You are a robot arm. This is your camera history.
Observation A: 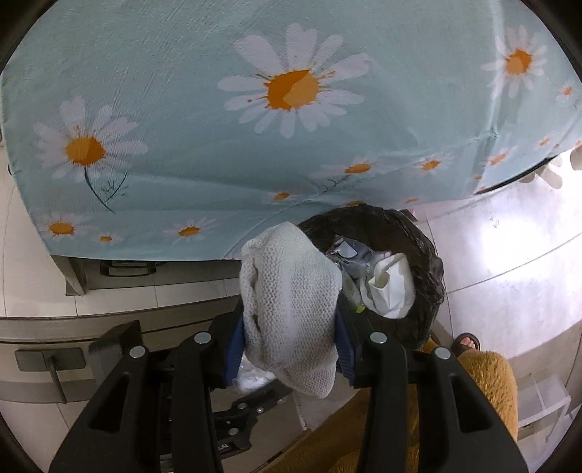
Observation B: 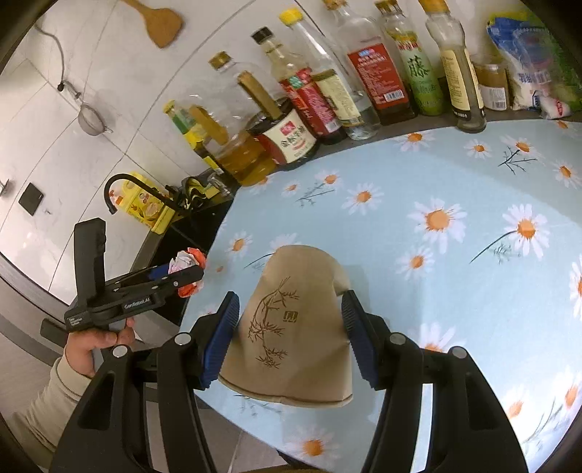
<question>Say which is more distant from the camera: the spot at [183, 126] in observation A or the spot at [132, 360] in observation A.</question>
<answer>I'd go with the spot at [183, 126] in observation A.</answer>
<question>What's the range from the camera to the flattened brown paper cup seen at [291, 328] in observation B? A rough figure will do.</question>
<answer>The depth is 0.10 m.</answer>
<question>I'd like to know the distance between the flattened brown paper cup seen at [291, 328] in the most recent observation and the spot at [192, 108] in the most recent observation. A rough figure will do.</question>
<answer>About 0.40 m, straight-line.</answer>
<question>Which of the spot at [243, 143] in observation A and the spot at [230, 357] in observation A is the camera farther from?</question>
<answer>The spot at [243, 143] in observation A.</answer>
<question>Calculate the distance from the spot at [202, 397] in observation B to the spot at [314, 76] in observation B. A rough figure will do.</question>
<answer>Roughly 0.49 m.</answer>
